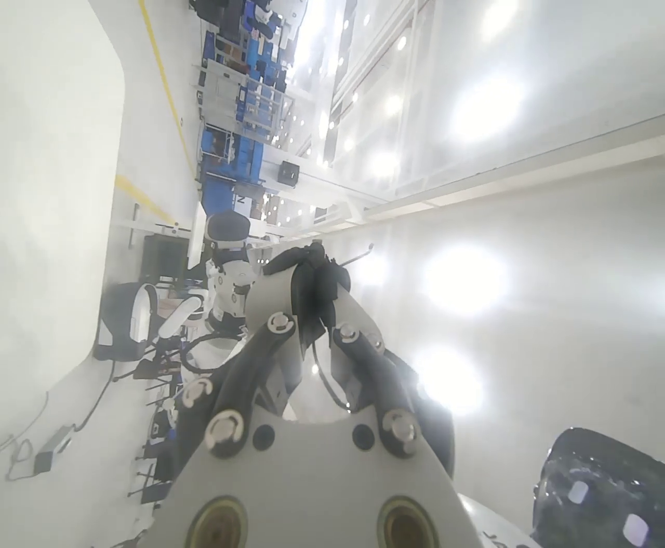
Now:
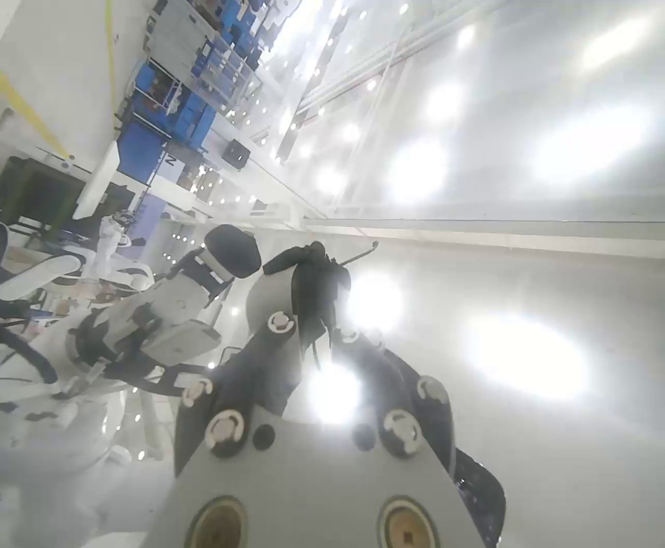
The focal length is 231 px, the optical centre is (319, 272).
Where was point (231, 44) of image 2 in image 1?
[260, 79]
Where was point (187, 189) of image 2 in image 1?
[258, 218]
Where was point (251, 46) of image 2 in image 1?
[276, 71]
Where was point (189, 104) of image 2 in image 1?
[241, 147]
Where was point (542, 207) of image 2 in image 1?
out of view
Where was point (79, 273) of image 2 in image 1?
[202, 308]
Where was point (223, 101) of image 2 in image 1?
[266, 132]
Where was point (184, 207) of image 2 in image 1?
[259, 235]
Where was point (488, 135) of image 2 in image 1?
[579, 22]
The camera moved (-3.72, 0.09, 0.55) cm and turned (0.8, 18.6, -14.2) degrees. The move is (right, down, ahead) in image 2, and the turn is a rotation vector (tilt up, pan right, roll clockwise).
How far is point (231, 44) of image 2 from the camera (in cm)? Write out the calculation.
In image 1: (260, 79)
Lens distortion: small
With the camera's turn undone = (260, 79) rotated by (-0.8, -18.6, 14.2) degrees = (230, 45)
Shift in x = 230 - 231 = -1 px, too small to triangulate
Depth ≈ 459.8 cm
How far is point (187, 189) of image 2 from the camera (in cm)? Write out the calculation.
In image 1: (258, 218)
Lens distortion: small
With the camera's turn undone = (258, 218) rotated by (-0.8, -18.6, 14.2) degrees = (186, 189)
Shift in x = 186 - 187 = -1 px, too small to triangulate
Depth ≈ 582.4 cm
